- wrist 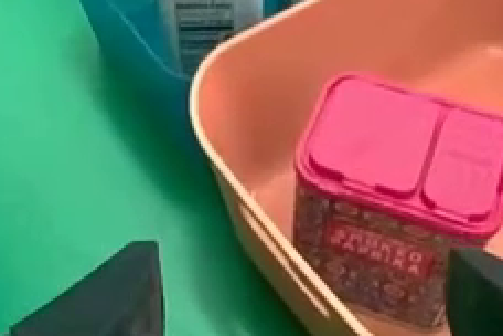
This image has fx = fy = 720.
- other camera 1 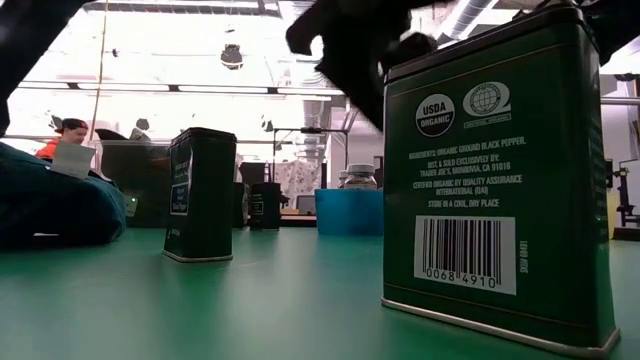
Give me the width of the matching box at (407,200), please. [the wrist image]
Something like 0.061 m.
